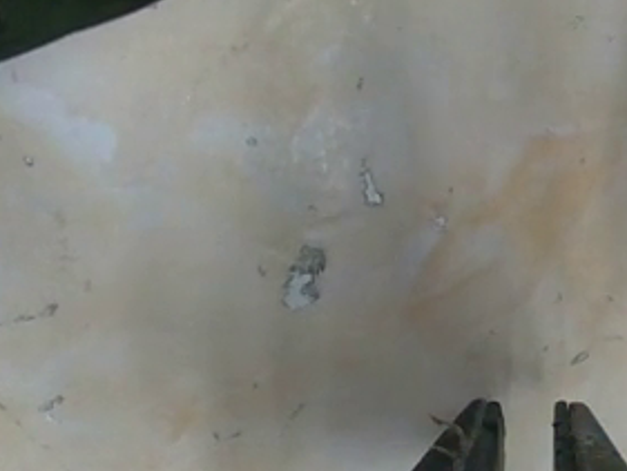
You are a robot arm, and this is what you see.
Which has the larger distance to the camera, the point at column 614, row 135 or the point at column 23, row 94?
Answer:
I think the point at column 614, row 135.
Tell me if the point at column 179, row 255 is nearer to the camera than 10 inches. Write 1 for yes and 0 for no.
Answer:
1
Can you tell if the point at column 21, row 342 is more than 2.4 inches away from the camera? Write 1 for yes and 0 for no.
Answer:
1
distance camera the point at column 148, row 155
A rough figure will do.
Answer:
I'd estimate 5 inches.
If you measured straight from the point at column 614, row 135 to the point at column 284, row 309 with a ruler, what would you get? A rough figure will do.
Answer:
I get 2 inches.
